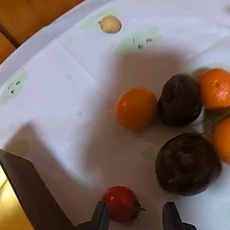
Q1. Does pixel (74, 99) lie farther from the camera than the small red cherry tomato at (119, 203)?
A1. Yes

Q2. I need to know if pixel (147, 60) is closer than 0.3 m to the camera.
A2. Yes

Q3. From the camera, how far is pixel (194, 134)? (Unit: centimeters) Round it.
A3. 14 cm

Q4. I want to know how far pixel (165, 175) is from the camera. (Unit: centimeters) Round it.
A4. 13 cm

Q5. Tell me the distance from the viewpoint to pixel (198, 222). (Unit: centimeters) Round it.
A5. 12 cm

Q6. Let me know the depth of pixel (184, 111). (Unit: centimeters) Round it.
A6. 15 cm

